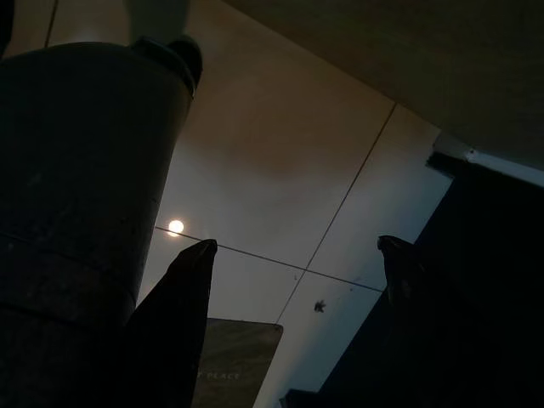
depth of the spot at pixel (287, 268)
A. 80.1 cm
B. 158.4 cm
A

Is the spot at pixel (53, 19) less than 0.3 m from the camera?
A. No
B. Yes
A

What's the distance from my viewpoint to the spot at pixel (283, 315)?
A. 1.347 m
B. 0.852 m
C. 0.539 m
B

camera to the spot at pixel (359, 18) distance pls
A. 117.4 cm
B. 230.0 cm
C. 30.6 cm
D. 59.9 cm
C

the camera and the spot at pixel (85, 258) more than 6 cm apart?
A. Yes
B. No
A

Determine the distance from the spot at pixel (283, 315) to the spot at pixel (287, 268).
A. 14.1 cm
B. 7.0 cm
A

